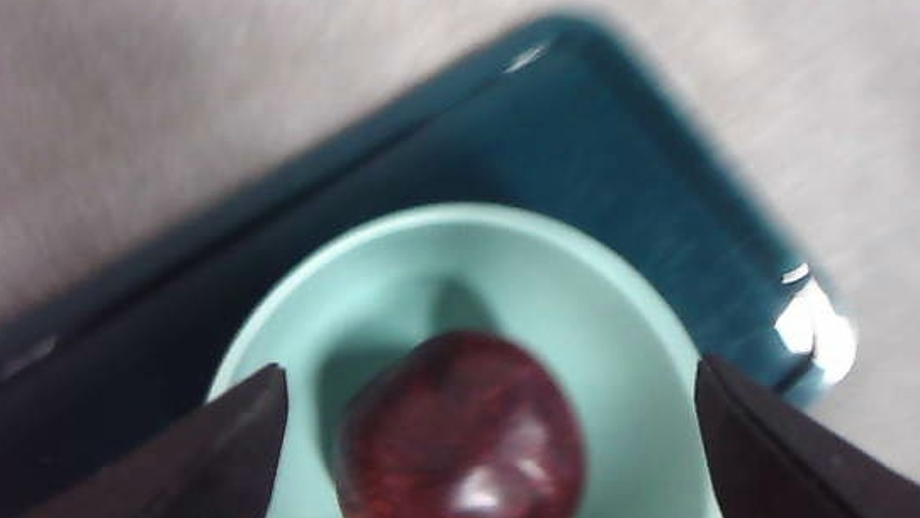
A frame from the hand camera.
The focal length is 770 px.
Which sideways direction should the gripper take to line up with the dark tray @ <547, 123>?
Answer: Right.
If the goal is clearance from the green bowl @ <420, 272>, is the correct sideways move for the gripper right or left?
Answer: Right.
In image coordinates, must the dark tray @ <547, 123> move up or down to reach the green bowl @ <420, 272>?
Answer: Down.
